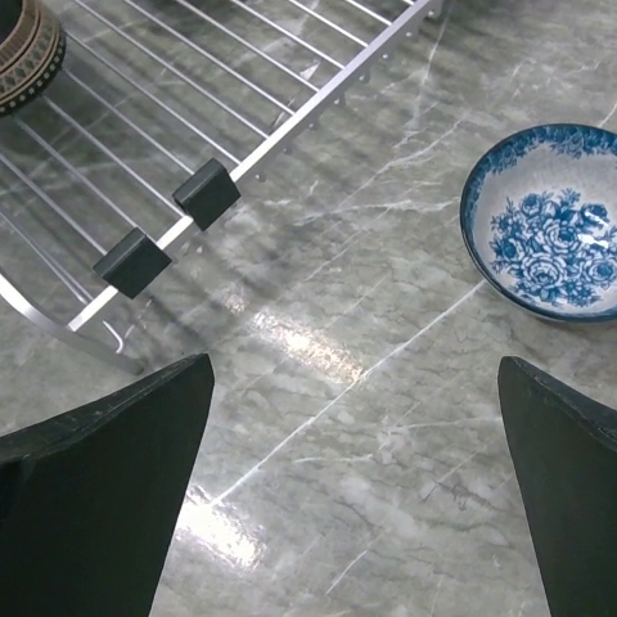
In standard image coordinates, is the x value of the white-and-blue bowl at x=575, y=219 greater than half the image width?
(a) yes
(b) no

a

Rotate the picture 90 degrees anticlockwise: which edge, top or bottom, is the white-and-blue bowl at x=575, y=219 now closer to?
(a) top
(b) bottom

a

